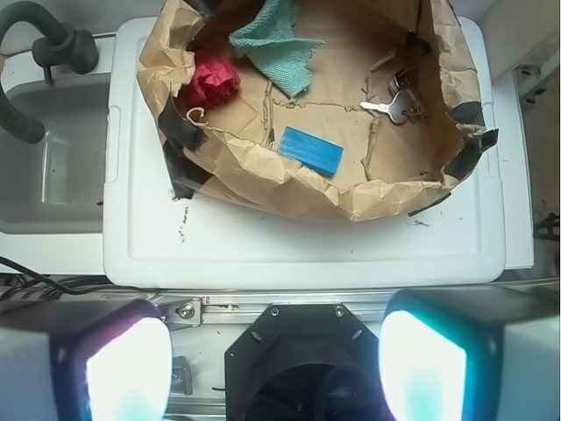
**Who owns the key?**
I can't tell from the photo who owns it.

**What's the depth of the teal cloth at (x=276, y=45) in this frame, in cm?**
27.0 centimeters.

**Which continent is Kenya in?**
Kenya is in Africa.

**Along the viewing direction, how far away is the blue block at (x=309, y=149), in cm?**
28.7 centimeters.

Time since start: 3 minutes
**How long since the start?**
It has been 3 minutes since the start.

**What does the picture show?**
A brown paper bag or box holding a key, a blue block, a teal cloth and a crumpled red item sits on a white surface beside a grey sink, with gripper parts at the bottom.

